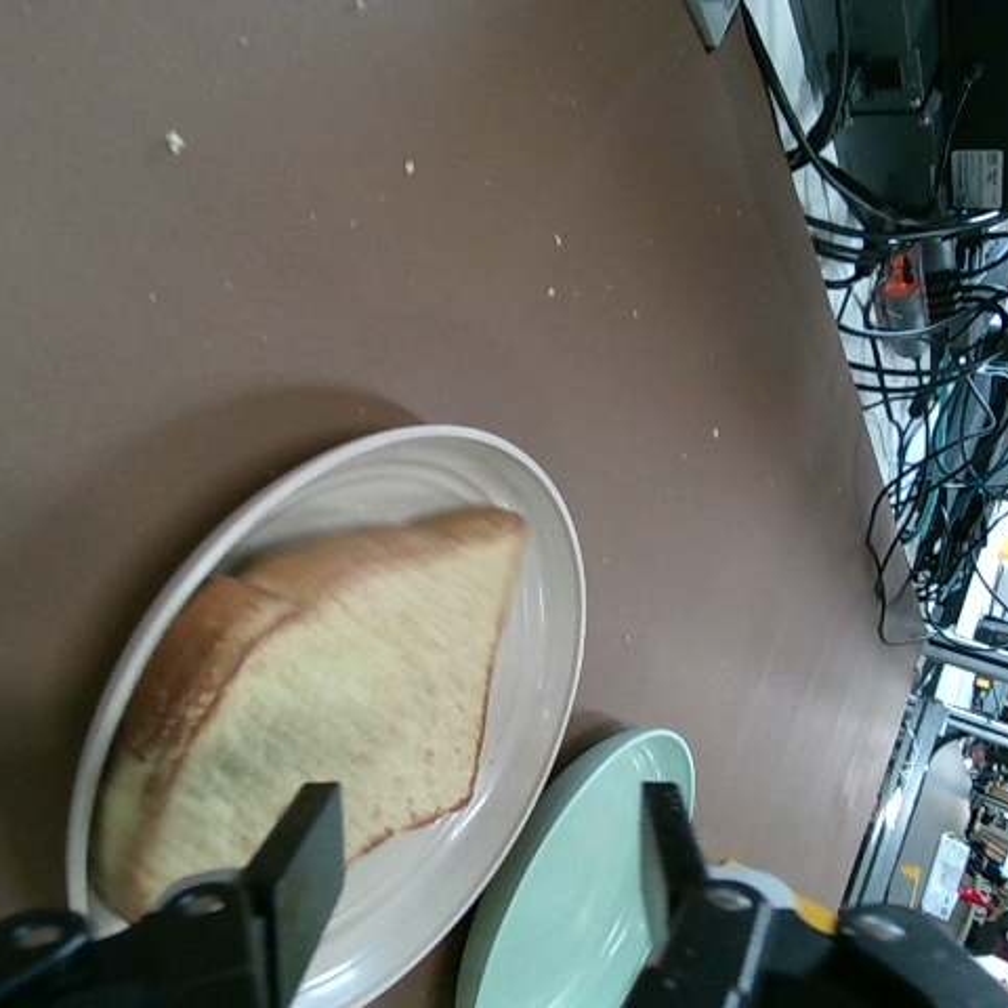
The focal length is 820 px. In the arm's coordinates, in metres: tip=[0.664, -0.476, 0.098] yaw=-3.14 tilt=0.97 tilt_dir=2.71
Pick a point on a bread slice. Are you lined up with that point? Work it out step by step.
Bread slice: at (337, 662)
Where the gripper would land, going straight down: (259, 683)
Gap right in the image: about 0.023 m
Gap up in the image: about -0.007 m (measured parallel to the ground, though from here the point appears above the landing spot)
Image right, in the arm's axes = (cos(yaw), sin(yaw)) = (cos(-3.14), sin(-3.14)) = (-1.000, -0.002)
Image up, in the arm's axes = (-sin(yaw), cos(yaw)) = (0.002, -1.000)
Move = gap right * image right + gap up * image up = 0.023 * (-1.000, -0.002) + (-0.007) * (0.002, -1.000) = (-0.023, 0.007) m
Goal = tip + move = (0.664, -0.476) + (-0.023, 0.007) = (0.641, -0.469) m
Distance to move = sqrt((-0.023)^2 + 0.007^2) = 0.024 m
Lined up (within 0.02 m)? 0.024 >= 0.02, so no
